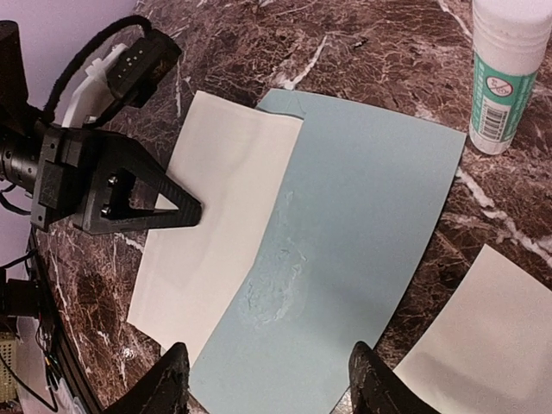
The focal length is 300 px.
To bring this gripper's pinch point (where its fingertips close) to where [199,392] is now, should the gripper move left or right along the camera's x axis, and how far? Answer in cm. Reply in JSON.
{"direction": "left", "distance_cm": 4.8}

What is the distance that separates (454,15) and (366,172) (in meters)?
0.120

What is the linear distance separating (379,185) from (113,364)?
28.8 centimetres

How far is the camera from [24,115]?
0.154 m

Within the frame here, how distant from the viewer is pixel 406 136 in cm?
13.8

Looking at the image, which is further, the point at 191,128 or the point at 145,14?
the point at 145,14

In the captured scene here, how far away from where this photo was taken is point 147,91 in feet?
0.603

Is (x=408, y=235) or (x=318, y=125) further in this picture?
(x=318, y=125)

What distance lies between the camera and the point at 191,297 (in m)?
0.193

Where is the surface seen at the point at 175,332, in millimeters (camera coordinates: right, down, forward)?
(-68, 91, 197)

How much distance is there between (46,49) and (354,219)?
60.7 centimetres

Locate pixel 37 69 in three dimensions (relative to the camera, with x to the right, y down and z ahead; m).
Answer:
(-0.433, -0.260, 0.396)

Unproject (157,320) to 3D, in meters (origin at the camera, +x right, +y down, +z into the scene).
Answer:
(-0.084, 0.086, 0.204)

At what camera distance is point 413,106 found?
13.9 centimetres

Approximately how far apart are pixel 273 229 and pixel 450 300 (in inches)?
4.04

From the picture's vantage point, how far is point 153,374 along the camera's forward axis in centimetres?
7.0

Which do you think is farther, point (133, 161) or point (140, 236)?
point (140, 236)

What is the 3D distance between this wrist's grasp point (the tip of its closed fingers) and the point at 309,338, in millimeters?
58

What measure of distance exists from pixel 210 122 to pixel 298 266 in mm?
109

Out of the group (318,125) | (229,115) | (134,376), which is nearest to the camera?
(318,125)

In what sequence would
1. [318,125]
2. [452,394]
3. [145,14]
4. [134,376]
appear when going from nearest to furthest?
[452,394] → [318,125] → [134,376] → [145,14]

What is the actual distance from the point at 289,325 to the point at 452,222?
9.9cm

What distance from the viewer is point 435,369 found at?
107 millimetres

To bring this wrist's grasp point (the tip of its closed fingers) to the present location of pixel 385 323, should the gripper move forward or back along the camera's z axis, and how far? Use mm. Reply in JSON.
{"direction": "forward", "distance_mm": 32}

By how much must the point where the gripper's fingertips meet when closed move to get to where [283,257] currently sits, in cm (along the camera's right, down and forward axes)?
(0.8, -2.4, 7.0)

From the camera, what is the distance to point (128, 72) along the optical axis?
0.524ft

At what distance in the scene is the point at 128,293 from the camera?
24.2cm
